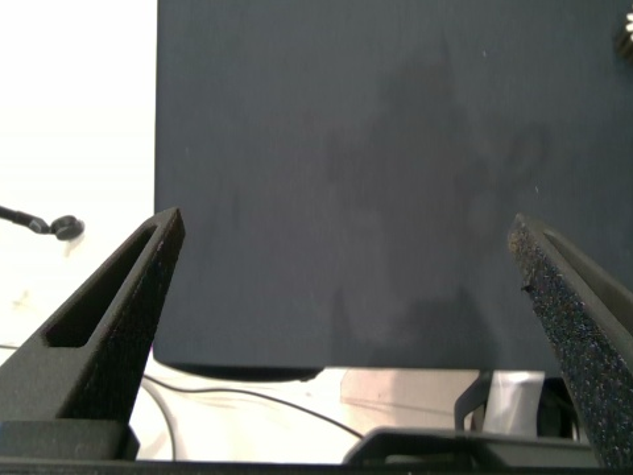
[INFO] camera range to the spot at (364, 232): 0.366 metres.
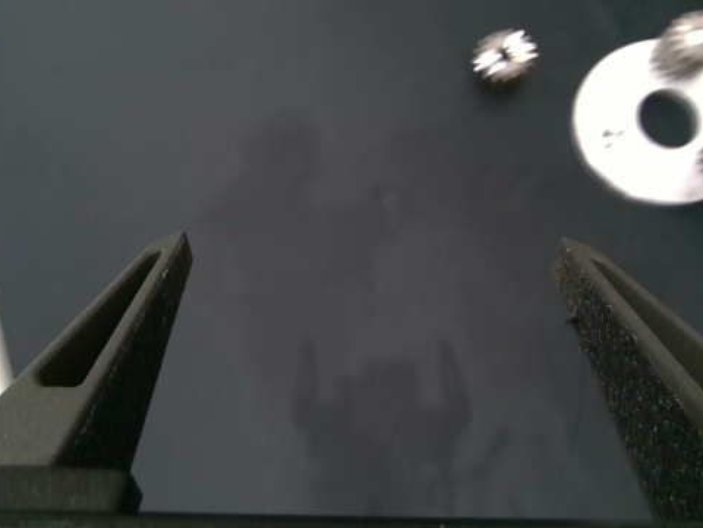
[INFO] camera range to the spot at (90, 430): 0.072 metres.
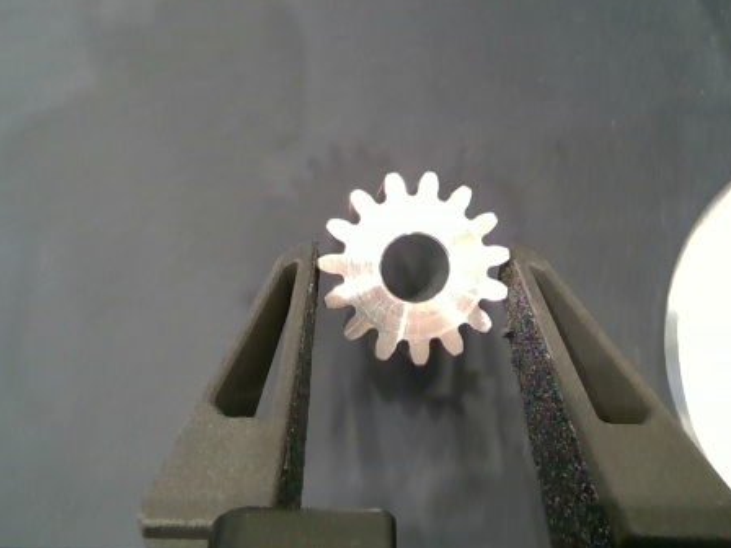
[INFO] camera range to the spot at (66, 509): 0.160 metres.
